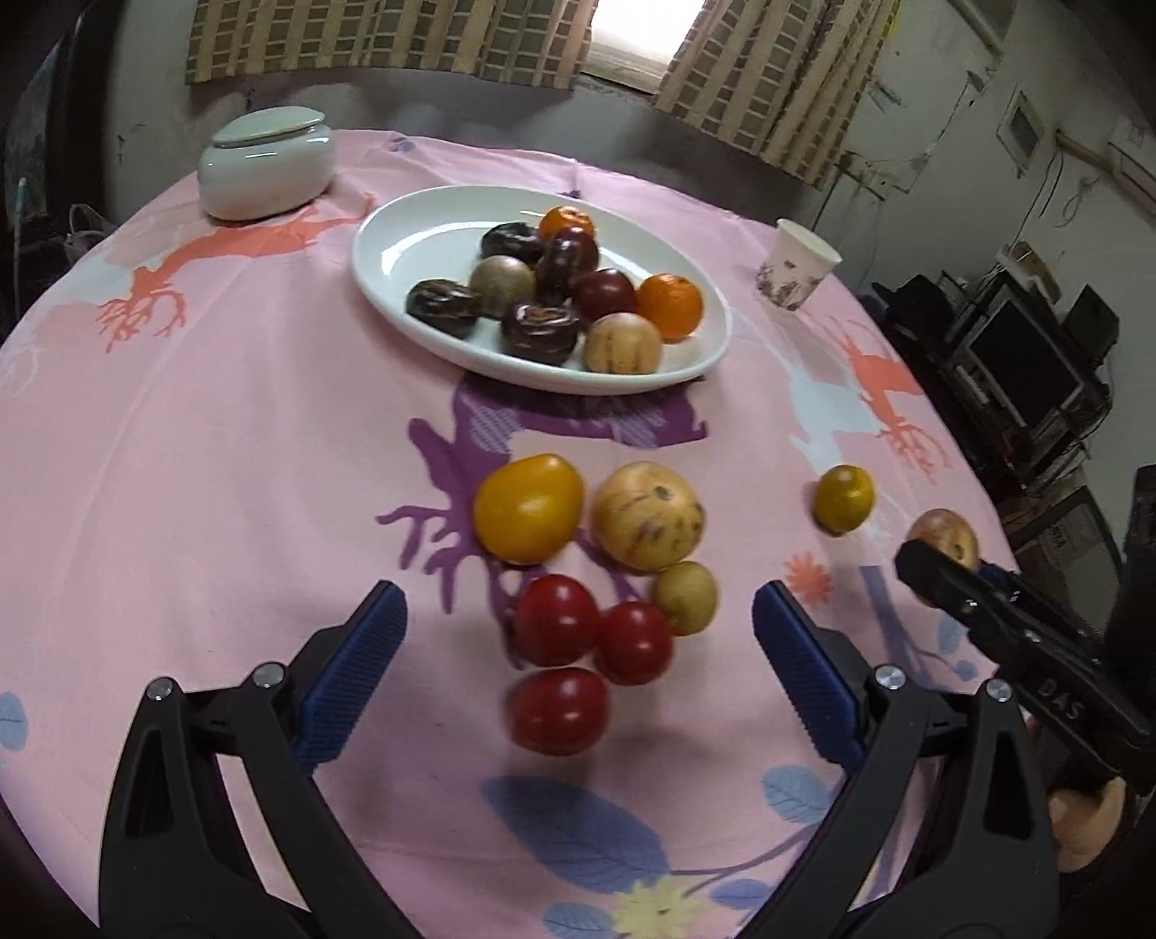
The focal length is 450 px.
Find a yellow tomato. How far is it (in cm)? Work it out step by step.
Location: (527, 509)
Endpoints: (486, 551), (572, 465)
Span in pixels = √((572 - 486)² + (551 - 465)²) = 122 px
Physical span ≈ 4.3 cm
Depth = focal length × physical span / span in pixels = 450 × 4.3 / 122 = 15.9 cm
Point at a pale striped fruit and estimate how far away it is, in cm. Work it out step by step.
Location: (646, 516)
Endpoints: (602, 482), (690, 554)
Span in pixels = √((690 - 602)² + (554 - 482)²) = 114 px
Physical span ≈ 4.4 cm
Depth = focal length × physical span / span in pixels = 450 × 4.4 / 114 = 17.4 cm
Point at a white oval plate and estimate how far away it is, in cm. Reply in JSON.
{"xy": [404, 246], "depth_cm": 26.3}
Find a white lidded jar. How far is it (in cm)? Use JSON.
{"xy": [266, 163], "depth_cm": 22.9}
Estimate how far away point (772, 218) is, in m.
0.984
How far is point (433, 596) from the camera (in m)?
0.149
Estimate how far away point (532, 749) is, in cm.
11.5
